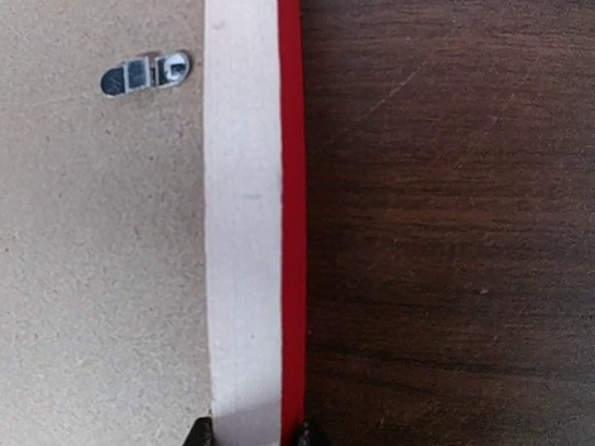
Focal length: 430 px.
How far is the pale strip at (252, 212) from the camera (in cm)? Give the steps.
Actual span ≈ 1.5 cm
Edges: (206, 212), (281, 212)
Span in the image = 281 - 206 = 75 px
Distance = focal length × actual span / span in the image = 430 × 1.5 / 75 = 8.6 cm
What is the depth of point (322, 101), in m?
0.093
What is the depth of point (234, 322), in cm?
8.3
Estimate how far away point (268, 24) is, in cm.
8.4
